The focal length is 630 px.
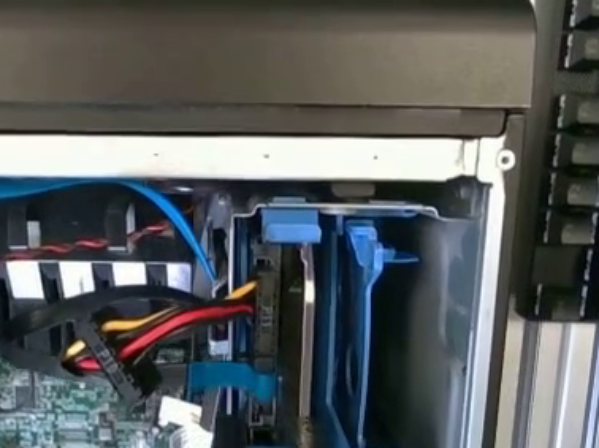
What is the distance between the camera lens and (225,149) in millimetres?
161

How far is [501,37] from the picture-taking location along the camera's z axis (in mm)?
166

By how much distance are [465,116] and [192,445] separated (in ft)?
0.60

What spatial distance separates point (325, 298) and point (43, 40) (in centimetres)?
12.8

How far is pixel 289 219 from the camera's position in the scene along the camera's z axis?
6.98 inches

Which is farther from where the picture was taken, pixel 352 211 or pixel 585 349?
pixel 585 349

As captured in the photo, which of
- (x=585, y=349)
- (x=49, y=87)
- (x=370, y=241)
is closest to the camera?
(x=49, y=87)

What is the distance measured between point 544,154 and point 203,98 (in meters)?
0.23

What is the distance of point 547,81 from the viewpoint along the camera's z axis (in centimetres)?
33.5

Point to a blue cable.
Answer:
[24,189]

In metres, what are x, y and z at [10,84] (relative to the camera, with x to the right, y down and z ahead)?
(-0.073, -0.035, 0.151)

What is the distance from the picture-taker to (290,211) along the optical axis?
0.591ft

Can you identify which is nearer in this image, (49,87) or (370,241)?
(49,87)

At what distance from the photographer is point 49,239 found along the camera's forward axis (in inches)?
8.73

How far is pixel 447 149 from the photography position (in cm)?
16.8

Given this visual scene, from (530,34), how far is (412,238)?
80mm

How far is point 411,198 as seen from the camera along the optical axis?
7.47 inches

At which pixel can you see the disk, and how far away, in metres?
(279, 301), 0.187 metres

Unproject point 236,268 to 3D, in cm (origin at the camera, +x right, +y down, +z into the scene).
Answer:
(-1.9, 1.3, 18.7)
